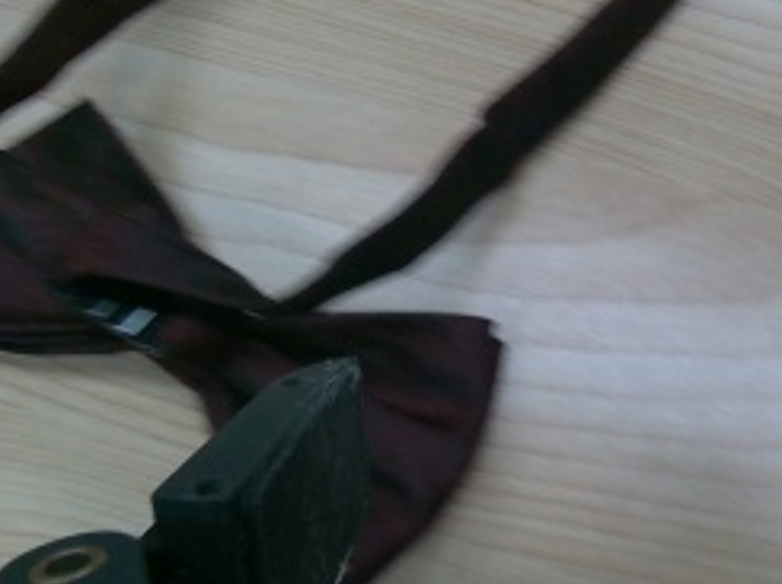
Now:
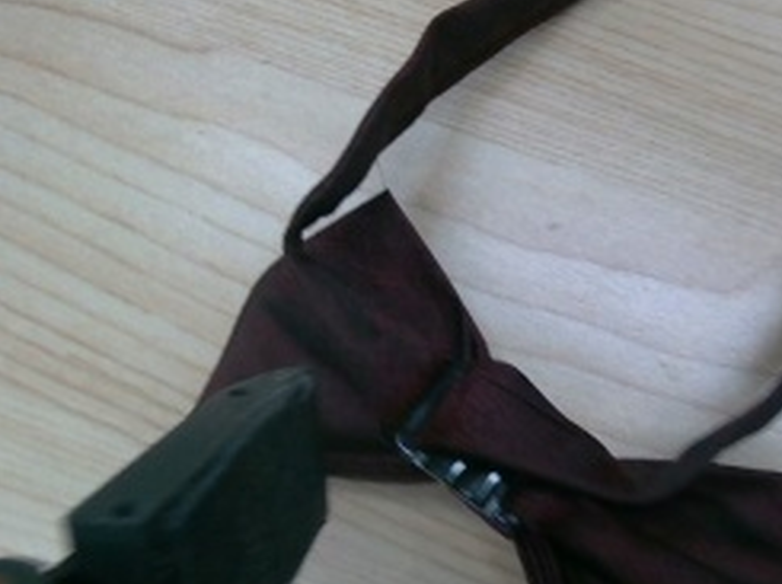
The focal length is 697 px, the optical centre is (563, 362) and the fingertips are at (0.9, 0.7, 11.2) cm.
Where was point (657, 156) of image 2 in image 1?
[352, 60]
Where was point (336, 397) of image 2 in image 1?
[27, 279]
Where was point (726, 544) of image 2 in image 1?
[409, 386]
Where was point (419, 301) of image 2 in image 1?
[118, 192]
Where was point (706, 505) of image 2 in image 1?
[388, 352]
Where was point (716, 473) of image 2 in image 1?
[386, 319]
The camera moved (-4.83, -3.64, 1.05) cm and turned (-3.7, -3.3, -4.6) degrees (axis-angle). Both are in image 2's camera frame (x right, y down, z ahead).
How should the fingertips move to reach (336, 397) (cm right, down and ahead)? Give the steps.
Match in image 1: (27, 279)
Lens distortion: small
With the camera's turn undone = (27, 279) rotated by (3.7, 3.3, 4.6) degrees = (92, 197)
Shift in x = 92 - 336 = -244 px
Pixels from centre = 92 - 563 = -471 px
Depth = (focal length * move right - pixels from centre * move ahead) / shift = (697 * (-4.83) - (-471) * 1.05) / (-244) = (-3366.51 - (-494.55)) / (-244) = -2871.96 / (-244) = 11.8 cm
Right of the camera = (x - centre x) * depth / focal length = (336 - 563) * 11.8 / 697 = -3.8 cm
Down from the camera = (y - centre y) * depth / focal length = (397 - 362) * 11.8 / 697 = 0.6 cm
From the fingertips = (right, down, depth) - fingertips = (-3.8, 0.6, 11.8) - (0.9, 0.7, 11.2) = (-4.7, -0.1, 0.6) cm
Between the fingers? maybe
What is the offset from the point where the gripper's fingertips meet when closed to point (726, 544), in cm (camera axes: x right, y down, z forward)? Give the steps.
Match in image 1: (409, 386)
Lens distortion: small
With the camera's turn undone = (409, 386) rotated by (3.7, 3.3, 4.6) degrees = (451, 330)
Shift in x = 451 - 726 = -275 px
Pixels from centre = 451 - 563 = -112 px
Depth = (focal length * move right - pixels from centre * move ahead) / shift = (697 * (-4.83) - (-112) * 1.05) / (-275) = (-3366.51 - (-117.6)) / (-275) = -3248.91 / (-275) = 11.8 cm
Right of the camera = (x - centre x) * depth / focal length = (726 - 563) * 11.8 / 697 = 2.8 cm
Down from the camera = (y - centre y) * depth / focal length = (544 - 362) * 11.8 / 697 = 3.1 cm
From the fingertips = (right, down, depth) - fingertips = (2.8, 3.1, 11.8) - (0.9, 0.7, 11.2) = (1.9, 2.4, 0.6) cm
Between the fingers? no
